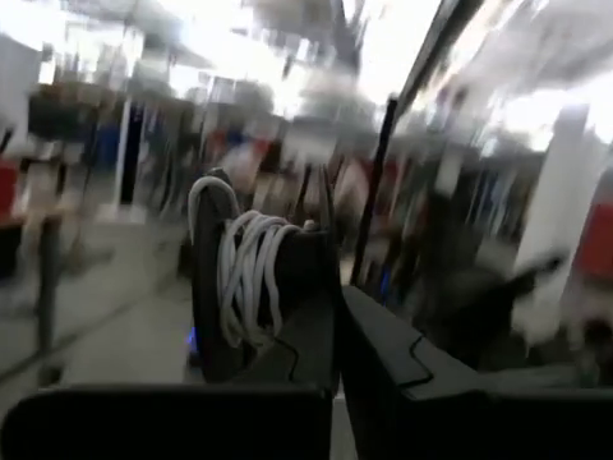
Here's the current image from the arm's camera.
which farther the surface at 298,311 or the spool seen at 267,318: The spool seen at 267,318.
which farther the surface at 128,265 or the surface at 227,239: The surface at 128,265.
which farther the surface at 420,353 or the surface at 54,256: The surface at 54,256.
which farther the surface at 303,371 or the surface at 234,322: The surface at 234,322.
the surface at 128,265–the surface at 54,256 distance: 235.8 cm.
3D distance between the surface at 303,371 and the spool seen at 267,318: 5.0 cm.
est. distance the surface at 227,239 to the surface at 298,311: 3.7 cm.
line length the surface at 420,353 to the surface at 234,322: 5.7 cm.
